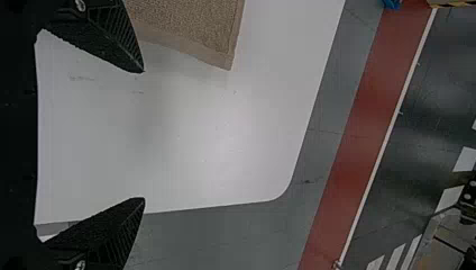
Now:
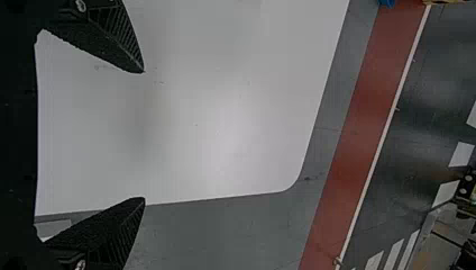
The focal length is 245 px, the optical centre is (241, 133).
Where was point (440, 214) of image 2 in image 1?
[443, 219]
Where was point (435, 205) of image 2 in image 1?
[438, 210]
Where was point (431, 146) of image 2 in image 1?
[435, 151]
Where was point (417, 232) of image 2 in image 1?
[419, 237]
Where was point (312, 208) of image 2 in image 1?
[312, 211]
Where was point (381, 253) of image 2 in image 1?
[381, 258]
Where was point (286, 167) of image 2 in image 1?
[275, 176]
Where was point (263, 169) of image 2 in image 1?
[249, 178]
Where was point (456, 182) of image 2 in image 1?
[460, 188]
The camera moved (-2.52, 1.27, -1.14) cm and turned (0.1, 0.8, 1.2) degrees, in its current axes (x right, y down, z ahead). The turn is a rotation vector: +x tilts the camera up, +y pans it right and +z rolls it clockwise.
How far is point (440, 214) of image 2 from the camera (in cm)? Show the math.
Match in image 1: (443, 219)
Lens distortion: small
With the camera's turn undone = (443, 219) rotated by (-0.1, -0.8, -1.2) degrees = (439, 214)
Parallax in x = 439 - 440 = -1 px, too small to triangulate
Estimated depth ≈ 578.2 cm
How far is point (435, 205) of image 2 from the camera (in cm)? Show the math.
Match in image 1: (438, 210)
Lens distortion: small
With the camera's turn undone = (438, 210) rotated by (-0.1, -0.8, -1.2) degrees = (434, 206)
Parallax in x = 434 - 435 = -1 px, too small to triangulate
Estimated depth ≈ 551.4 cm
